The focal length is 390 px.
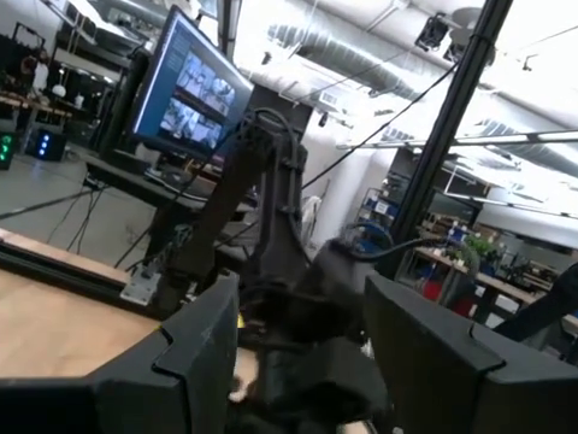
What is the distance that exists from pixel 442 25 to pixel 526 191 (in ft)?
9.566

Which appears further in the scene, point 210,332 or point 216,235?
point 216,235

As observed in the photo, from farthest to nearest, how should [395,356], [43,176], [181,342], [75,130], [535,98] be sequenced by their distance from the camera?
[75,130] > [43,176] > [535,98] > [395,356] > [181,342]

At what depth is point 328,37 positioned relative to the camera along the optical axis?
4.126 m

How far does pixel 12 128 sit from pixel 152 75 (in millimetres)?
4504

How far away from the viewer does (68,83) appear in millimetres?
5028

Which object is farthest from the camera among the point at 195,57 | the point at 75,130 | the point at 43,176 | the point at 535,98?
the point at 75,130

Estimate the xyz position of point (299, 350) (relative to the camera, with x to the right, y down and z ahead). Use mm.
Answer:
(8, 107, 313)

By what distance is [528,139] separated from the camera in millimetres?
3703

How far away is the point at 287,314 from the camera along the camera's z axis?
332 mm

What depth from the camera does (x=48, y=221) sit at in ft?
10.842

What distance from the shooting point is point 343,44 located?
4.159 m

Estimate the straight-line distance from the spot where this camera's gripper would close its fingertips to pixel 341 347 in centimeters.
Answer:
17.2

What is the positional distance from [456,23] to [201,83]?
9.950 ft

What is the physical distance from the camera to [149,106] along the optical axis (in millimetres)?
1232

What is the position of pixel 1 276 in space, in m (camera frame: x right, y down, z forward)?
(-0.469, 0.097, 0.598)

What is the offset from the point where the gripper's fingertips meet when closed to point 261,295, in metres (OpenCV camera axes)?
(-0.028, 0.053, 0.253)

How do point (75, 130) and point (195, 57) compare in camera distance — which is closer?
point (195, 57)

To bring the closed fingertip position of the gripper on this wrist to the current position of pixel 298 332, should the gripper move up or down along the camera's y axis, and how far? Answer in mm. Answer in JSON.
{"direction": "down", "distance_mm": 75}

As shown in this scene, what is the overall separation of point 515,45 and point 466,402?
4.263 m

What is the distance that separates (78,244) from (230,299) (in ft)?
11.089

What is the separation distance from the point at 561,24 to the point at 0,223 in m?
4.646

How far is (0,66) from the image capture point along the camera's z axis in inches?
159.98

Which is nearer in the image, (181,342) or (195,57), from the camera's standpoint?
(181,342)

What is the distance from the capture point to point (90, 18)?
4.900 m

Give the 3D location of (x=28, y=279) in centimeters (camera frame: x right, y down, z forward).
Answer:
(-44.4, 10.6, 62.9)

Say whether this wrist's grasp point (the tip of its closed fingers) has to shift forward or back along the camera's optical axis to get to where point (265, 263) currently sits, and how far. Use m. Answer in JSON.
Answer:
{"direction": "forward", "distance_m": 0.289}
